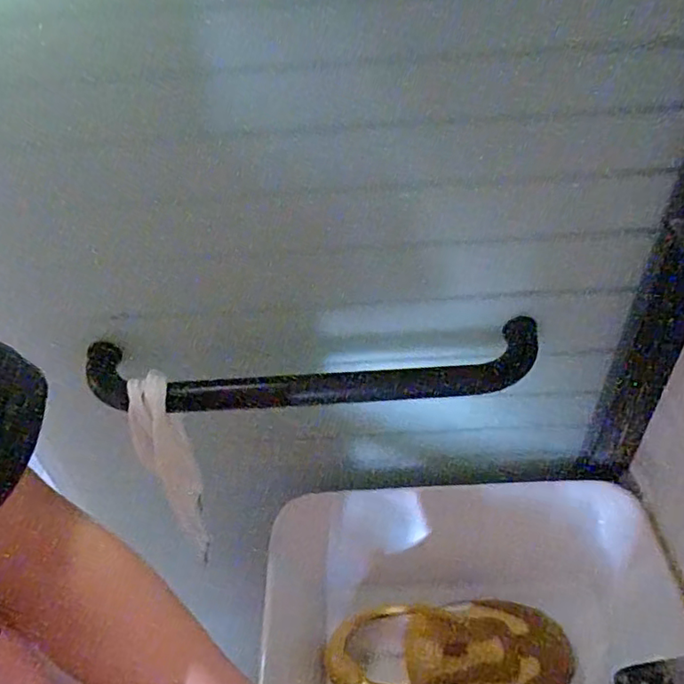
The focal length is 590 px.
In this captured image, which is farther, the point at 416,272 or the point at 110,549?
the point at 416,272

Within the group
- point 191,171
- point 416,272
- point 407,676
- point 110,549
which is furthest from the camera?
point 407,676

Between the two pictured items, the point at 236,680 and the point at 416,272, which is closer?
the point at 236,680

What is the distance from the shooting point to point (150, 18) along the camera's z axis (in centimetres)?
31.2

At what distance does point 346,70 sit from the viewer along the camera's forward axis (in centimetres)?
32.2

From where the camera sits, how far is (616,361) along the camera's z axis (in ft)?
1.64

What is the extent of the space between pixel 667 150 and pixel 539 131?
0.08m

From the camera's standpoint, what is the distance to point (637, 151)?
1.208 ft

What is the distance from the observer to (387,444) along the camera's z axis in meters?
0.57

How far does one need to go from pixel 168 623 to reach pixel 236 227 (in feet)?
0.84

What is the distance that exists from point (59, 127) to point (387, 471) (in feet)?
1.34

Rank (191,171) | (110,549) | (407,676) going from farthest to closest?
1. (407,676)
2. (191,171)
3. (110,549)

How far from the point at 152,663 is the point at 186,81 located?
13.05 inches

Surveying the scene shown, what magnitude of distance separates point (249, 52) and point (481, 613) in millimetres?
500

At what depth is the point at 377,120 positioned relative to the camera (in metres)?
0.35

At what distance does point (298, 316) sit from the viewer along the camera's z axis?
0.47 m

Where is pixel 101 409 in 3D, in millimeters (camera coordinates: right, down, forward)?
(-186, 52, 457)

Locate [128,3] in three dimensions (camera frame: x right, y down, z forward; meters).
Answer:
(-0.111, -0.176, 0.307)

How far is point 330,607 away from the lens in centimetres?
56.9

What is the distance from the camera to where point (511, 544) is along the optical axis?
0.57 meters

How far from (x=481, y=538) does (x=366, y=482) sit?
0.12 metres

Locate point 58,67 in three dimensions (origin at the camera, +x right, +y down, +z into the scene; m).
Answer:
(-0.161, -0.156, 0.337)
